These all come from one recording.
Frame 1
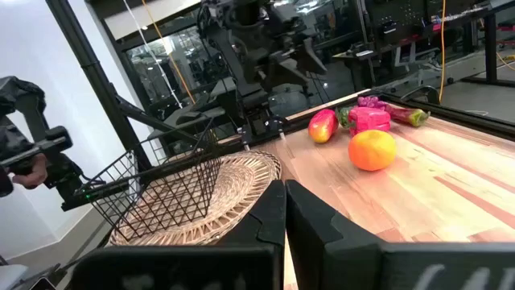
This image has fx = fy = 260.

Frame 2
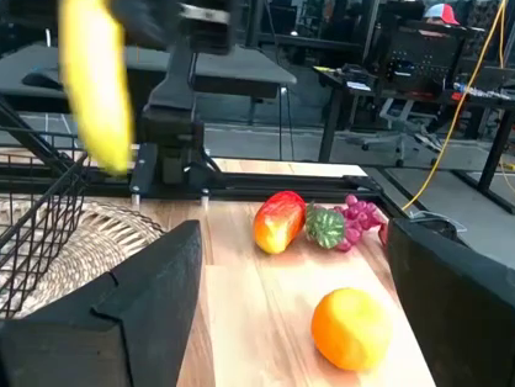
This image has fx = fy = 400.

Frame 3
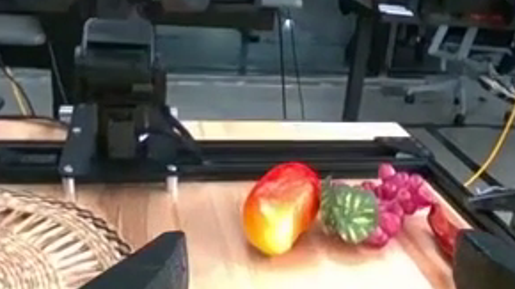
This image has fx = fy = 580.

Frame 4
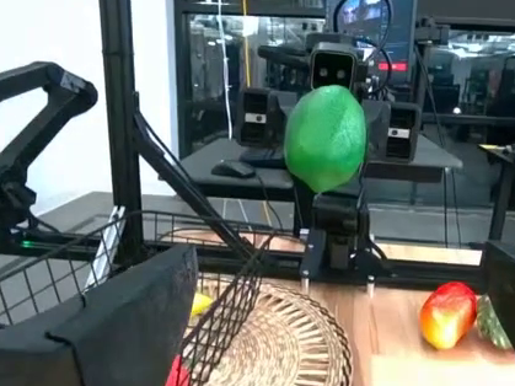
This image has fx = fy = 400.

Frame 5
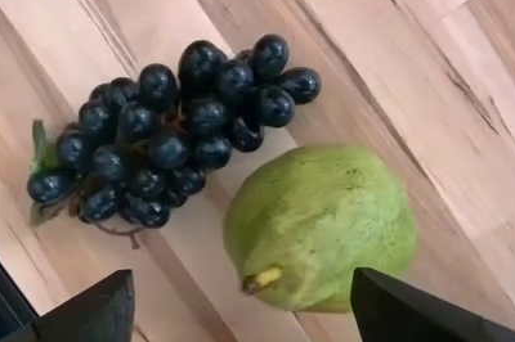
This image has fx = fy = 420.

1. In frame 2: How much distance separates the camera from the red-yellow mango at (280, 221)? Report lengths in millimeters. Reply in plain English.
Looking through the camera, the red-yellow mango at (280, 221) is about 535 millimetres away.
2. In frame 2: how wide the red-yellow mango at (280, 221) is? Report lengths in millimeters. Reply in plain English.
The physical width of the red-yellow mango at (280, 221) comes out to 62 millimetres.
